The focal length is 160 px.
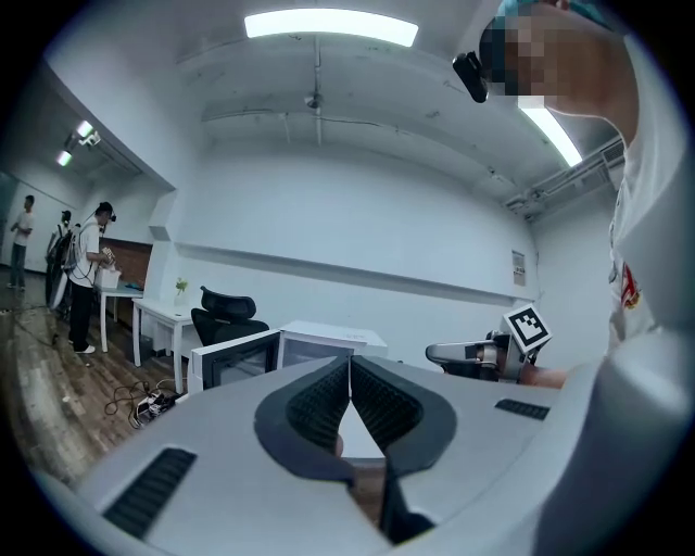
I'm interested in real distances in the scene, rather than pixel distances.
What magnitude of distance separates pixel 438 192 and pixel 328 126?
162.5 cm

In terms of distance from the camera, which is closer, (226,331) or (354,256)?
(226,331)

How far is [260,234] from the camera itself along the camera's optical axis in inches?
62.49

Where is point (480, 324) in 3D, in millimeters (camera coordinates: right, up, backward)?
(1842, -643, -1860)

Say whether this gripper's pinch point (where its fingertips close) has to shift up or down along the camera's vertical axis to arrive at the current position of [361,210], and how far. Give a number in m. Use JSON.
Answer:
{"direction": "up", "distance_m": 0.802}

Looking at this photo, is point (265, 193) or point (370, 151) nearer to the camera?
point (265, 193)

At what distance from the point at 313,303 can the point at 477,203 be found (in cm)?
268.8

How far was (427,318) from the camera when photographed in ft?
5.887

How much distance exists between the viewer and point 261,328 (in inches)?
35.02

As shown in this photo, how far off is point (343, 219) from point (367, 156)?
1.004 meters

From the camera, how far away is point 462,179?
1.948 m

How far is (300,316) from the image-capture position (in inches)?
65.28

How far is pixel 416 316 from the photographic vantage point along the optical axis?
1785mm

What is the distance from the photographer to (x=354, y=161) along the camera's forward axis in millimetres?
1807

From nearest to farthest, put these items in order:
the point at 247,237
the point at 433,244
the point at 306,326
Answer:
the point at 306,326 < the point at 247,237 < the point at 433,244

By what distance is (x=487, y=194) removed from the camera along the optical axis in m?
2.005

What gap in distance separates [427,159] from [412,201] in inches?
28.69

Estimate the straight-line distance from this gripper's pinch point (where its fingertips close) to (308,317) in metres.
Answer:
1.649

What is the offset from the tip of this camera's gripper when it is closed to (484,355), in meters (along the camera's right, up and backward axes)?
(0.187, -0.057, -0.069)

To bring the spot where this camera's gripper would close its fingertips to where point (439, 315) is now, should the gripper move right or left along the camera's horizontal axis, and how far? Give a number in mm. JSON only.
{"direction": "right", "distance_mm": 1108}

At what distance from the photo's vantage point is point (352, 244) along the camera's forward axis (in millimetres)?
1671

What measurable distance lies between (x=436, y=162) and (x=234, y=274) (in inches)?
115.05

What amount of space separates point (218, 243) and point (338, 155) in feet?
5.822

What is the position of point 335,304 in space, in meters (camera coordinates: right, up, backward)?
(-0.130, -0.284, -1.711)

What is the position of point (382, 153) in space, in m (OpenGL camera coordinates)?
(0.476, 1.668, -1.868)

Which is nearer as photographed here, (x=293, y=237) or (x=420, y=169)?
(x=293, y=237)

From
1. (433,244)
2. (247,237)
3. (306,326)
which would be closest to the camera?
(306,326)
